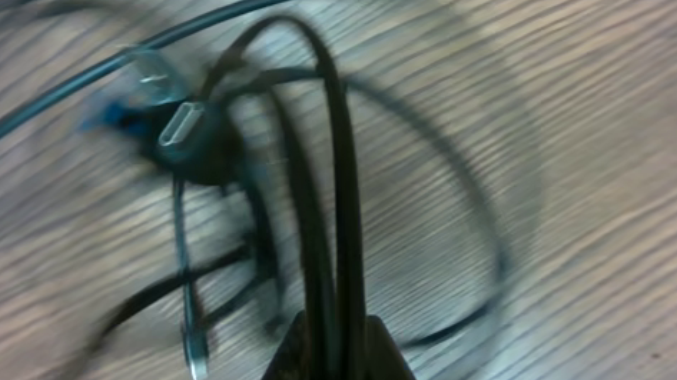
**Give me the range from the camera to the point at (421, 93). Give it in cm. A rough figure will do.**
25 cm

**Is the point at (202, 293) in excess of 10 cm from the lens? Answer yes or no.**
yes

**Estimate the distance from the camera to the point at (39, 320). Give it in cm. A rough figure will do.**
26 cm

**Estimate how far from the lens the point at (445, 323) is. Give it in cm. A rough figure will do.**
27 cm

